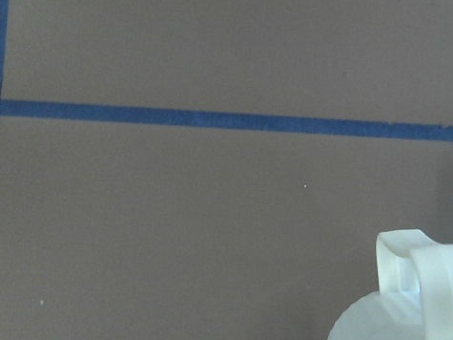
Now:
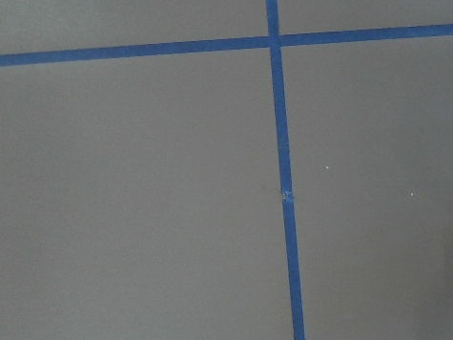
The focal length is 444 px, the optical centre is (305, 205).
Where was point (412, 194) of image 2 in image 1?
out of view
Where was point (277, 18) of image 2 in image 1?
[0, 74]
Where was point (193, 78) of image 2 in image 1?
out of view
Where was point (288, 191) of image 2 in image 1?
out of view
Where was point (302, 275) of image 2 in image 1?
out of view
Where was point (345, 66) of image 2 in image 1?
[91, 156]
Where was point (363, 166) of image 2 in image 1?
[99, 310]
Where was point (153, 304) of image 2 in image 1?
out of view
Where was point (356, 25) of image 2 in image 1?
[116, 98]
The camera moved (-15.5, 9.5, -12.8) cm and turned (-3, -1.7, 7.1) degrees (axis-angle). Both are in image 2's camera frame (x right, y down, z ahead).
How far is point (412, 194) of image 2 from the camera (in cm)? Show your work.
Match in image 1: out of view, so can't triangulate
Depth ≈ 39.1 cm
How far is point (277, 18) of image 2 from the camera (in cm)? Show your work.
Match in image 1: (0, 74)
Lens distortion: small
With the camera's turn undone = (0, 74) rotated by (3, 1.7, -7.1) degrees = (0, 89)
Parallax in x = 0 - 277 = -277 px
Pixels from centre = 0 - 305 = -305 px
Depth = (focal length * move right - pixels from centre * move ahead) / parallax = (444 * (-15.5) - (-305) * (-12.8)) / (-277) = (-6882 - 3904) / (-277) = -10786 / (-277) = 38.9 cm
